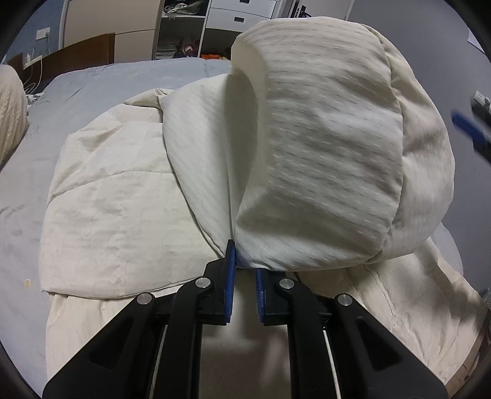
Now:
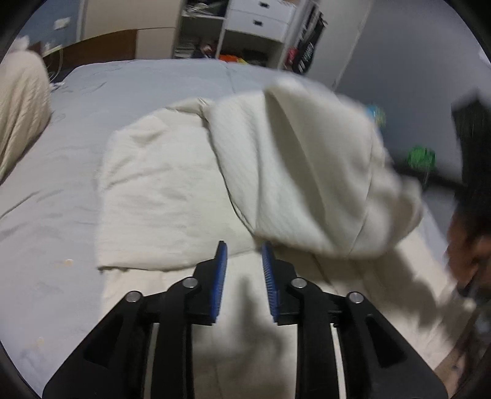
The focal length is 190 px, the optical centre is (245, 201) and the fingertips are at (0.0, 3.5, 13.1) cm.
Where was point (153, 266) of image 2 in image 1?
[89, 295]
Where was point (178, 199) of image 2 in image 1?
[111, 214]
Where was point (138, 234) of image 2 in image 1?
[71, 257]
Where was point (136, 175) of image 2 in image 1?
[73, 185]
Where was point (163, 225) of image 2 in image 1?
[95, 247]
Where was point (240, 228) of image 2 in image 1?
[184, 250]
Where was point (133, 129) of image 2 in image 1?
[84, 131]
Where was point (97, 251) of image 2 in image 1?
[39, 275]
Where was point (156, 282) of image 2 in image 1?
[95, 312]
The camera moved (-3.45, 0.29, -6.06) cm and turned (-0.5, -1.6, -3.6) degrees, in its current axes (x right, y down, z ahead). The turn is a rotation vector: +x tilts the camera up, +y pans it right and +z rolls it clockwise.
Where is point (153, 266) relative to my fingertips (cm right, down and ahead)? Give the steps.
Same point in image 1: (89, 295)
Lens distortion: too large to triangulate
Estimated depth ≈ 14.3 cm
Right of the camera ≈ -7.9 cm
Down from the camera ≈ 5.6 cm
From the fingertips = (right, down, depth) - fingertips = (-7.9, 5.6, 14.3) - (0.0, 3.5, 13.1) = (-7.9, 2.1, 1.2) cm
Is that point where the fingertips would close? no
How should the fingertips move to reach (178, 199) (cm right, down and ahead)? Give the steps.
Same point in image 1: (111, 214)
Lens distortion: too large to triangulate
Estimated depth ≈ 20.1 cm
Right of the camera ≈ -7.4 cm
Down from the camera ≈ -0.2 cm
From the fingertips = (right, down, depth) - fingertips = (-7.4, -0.2, 20.1) - (0.0, 3.5, 13.1) = (-7.4, -3.7, 7.0) cm
Is that point where the fingertips would close? no
